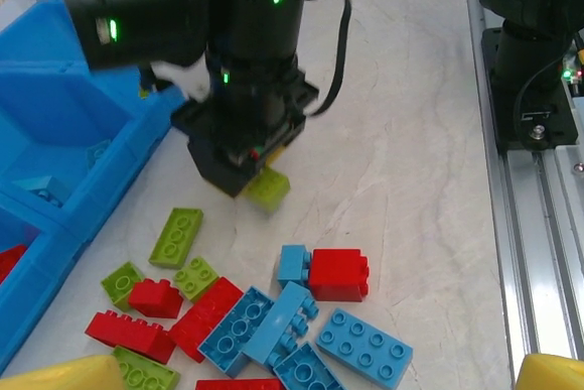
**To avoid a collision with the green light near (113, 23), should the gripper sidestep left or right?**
Right

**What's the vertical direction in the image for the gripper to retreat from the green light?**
Down

